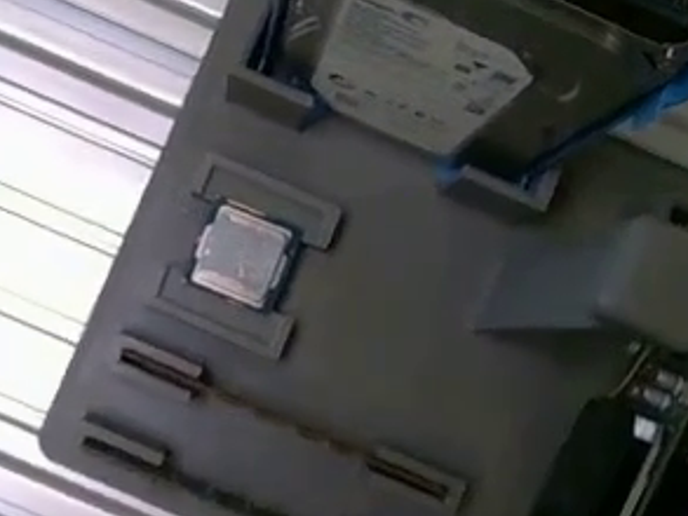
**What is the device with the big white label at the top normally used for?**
Storing computer data.

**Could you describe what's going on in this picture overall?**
A dark grey board with raised holders and slots sits on a pale, ridged surface. A square metal-topped computer chip rests between two raised brackets, and a hard drive with a white label sits in corner holders near the top. Part of what looks like the gripper shows at the right edge.

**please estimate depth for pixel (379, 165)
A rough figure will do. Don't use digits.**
Fifteen inches.

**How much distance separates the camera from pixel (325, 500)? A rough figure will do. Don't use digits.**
Fourteen inches.

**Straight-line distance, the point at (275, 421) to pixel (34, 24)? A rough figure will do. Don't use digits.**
Seven inches.

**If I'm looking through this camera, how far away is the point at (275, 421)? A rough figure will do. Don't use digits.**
Fourteen inches.

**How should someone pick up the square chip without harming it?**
Hold it gently by its edges and avoid touching the contacts underneath.

